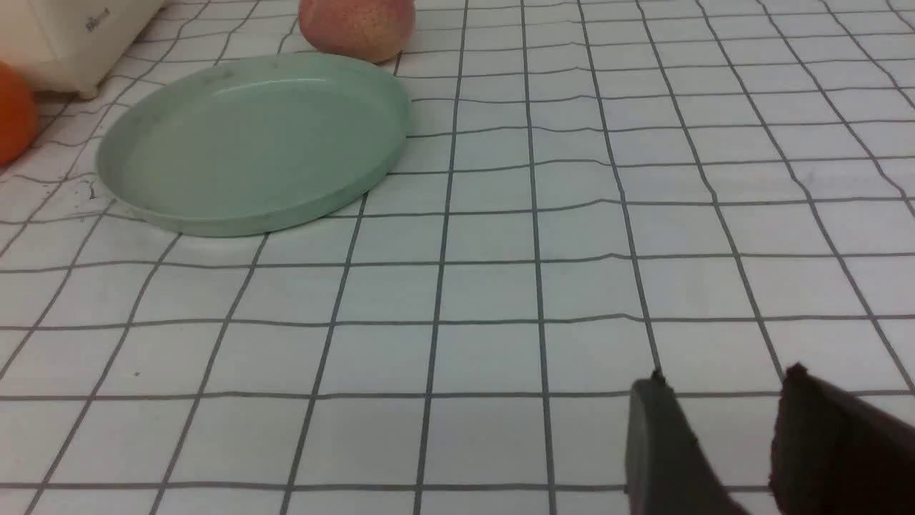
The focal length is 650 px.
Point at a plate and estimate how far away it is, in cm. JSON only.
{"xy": [255, 145], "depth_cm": 40.8}
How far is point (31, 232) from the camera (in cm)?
36.4
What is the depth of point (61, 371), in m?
0.289
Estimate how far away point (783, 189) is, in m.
0.344
